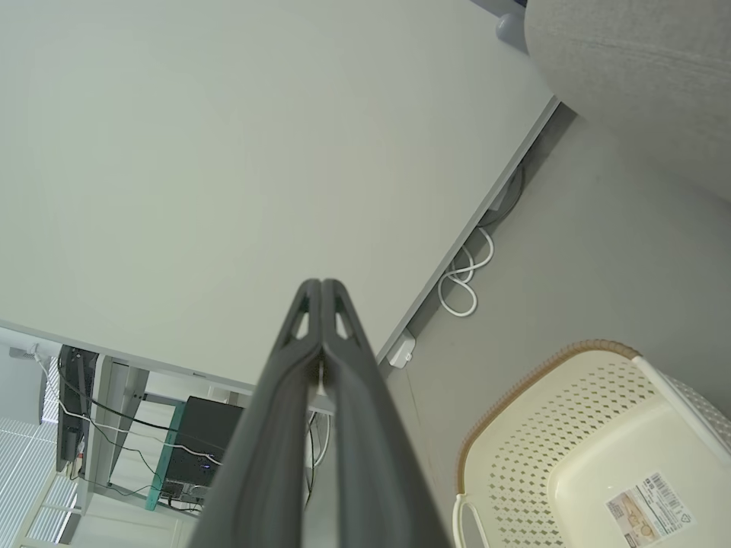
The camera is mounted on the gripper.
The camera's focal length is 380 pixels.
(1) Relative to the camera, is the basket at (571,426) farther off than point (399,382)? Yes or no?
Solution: No
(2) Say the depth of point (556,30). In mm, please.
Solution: Around 330 millimetres
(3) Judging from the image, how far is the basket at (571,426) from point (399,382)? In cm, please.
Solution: Around 53.8 centimetres
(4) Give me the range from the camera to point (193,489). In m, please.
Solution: Around 1.690 metres
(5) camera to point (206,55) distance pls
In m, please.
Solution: Around 0.558 metres
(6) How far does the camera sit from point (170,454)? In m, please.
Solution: Around 1.731 metres
